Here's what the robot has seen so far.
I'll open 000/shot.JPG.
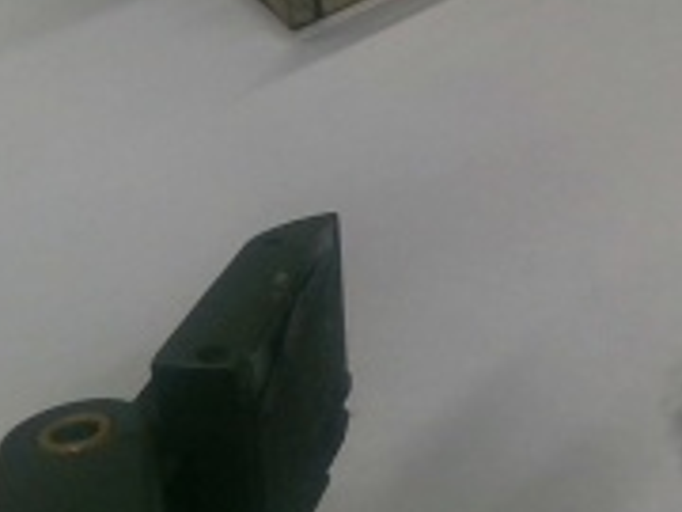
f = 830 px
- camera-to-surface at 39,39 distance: 199 millimetres
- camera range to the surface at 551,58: 180 millimetres
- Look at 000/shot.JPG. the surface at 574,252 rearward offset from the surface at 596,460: 24 millimetres
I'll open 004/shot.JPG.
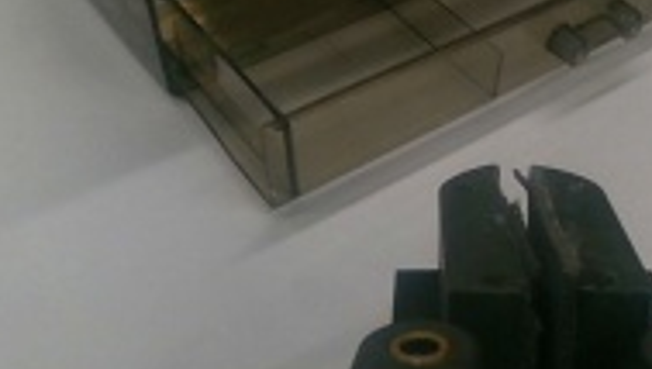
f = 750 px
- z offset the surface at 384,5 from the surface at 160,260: 62 millimetres
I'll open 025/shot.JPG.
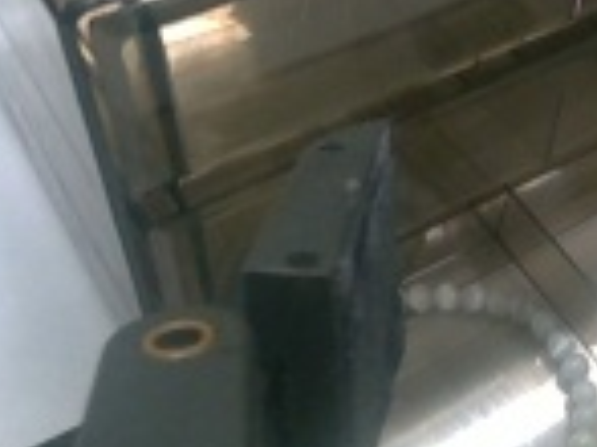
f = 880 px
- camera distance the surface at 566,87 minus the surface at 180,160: 34 millimetres
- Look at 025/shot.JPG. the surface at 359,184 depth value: 90 millimetres
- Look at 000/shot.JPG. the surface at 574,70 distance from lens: 177 millimetres
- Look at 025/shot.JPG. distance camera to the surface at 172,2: 107 millimetres
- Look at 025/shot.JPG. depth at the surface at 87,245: 184 millimetres
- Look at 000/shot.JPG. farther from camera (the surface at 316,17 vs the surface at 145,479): the surface at 316,17
